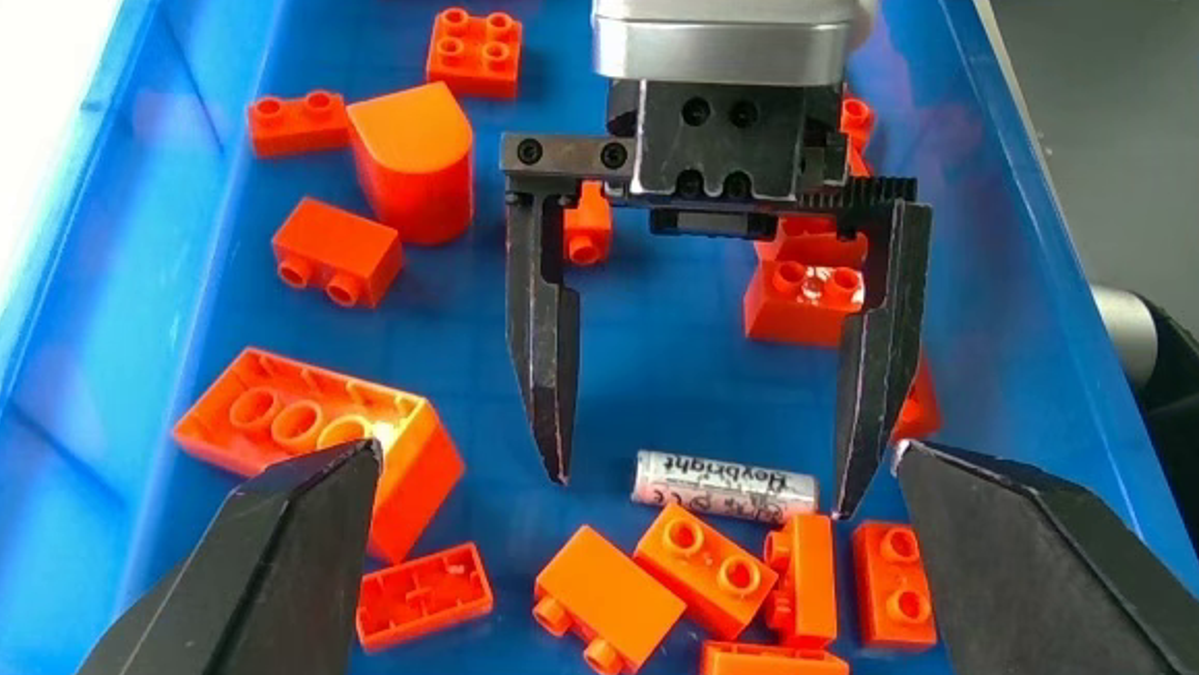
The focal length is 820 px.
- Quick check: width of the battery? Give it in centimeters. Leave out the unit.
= 1.2
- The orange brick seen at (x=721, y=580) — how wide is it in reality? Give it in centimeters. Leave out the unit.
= 1.7
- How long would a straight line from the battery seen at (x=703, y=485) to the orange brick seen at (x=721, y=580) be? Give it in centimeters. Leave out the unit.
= 2.7
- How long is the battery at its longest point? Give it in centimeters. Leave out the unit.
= 4.3
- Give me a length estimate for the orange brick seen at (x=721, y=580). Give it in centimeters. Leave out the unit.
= 2.9
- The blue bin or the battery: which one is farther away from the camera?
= battery
